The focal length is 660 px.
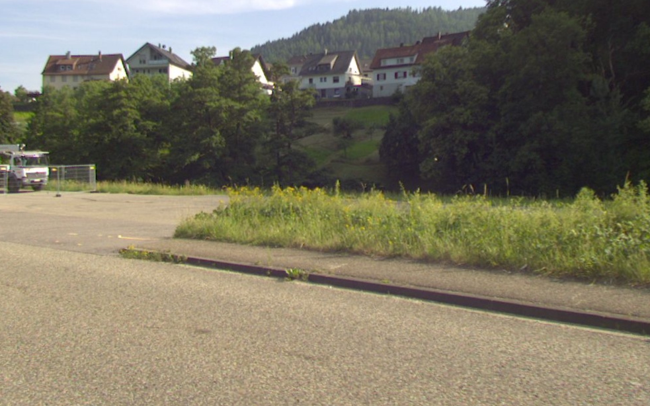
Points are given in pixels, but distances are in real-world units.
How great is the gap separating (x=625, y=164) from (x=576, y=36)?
13797mm

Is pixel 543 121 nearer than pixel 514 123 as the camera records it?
Yes

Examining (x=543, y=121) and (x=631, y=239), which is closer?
(x=631, y=239)

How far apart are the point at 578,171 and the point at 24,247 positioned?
67.3m

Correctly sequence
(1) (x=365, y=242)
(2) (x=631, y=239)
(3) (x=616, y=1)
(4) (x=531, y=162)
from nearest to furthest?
1. (2) (x=631, y=239)
2. (1) (x=365, y=242)
3. (4) (x=531, y=162)
4. (3) (x=616, y=1)

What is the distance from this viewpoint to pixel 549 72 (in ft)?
234

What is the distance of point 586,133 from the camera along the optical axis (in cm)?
6815

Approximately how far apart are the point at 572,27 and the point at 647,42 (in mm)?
8917

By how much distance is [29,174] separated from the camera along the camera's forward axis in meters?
48.7

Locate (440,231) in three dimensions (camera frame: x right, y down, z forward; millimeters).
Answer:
(1561, 370, 9061)

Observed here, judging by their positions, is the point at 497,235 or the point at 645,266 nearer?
the point at 645,266

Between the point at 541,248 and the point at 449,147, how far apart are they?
70.7m

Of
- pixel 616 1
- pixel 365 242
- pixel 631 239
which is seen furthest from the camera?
pixel 616 1

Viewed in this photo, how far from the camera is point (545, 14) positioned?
7397cm

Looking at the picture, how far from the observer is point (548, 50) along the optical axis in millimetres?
70576

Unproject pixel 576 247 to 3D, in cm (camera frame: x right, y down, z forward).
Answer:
(284, 48, 764)

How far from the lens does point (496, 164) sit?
75.7m

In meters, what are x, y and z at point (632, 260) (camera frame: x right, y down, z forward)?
(3.20, 0.57, 7.06)

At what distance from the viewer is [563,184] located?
69.6 m

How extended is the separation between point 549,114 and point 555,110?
2.84 metres

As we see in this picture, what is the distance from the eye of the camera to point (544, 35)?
70483 millimetres

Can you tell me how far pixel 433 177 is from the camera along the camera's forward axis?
77.8m

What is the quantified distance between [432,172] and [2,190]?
4700 centimetres
